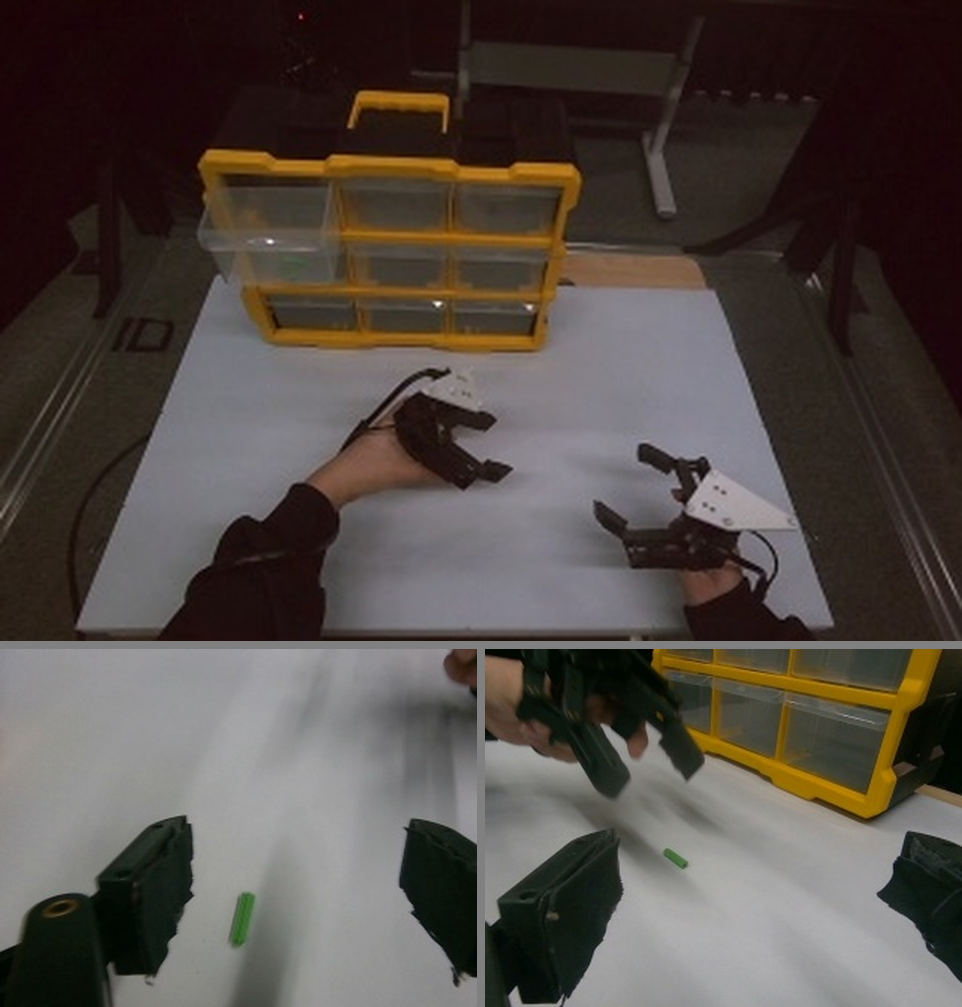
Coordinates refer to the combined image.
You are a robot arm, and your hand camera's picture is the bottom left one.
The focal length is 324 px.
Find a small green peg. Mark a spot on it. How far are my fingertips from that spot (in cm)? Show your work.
Where the fingertips would meet: at (296, 847), depth ≈ 11.2 cm
Small green peg: at (242, 918), depth ≈ 15.6 cm
Forward = object depth − fingertip depth = 15.6 − 11.2 = 4.4 cm
Right of the fingertips ≈ -2.2 cm
Down from the fingertips ≈ 3.7 cm
Total distance = √(forward² + right² + down²) = √(4.4² + (-2.2)² + 3.7²) = 6.2 cm
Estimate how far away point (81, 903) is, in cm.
6.6
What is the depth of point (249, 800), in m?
0.197
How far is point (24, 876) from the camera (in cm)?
15.2
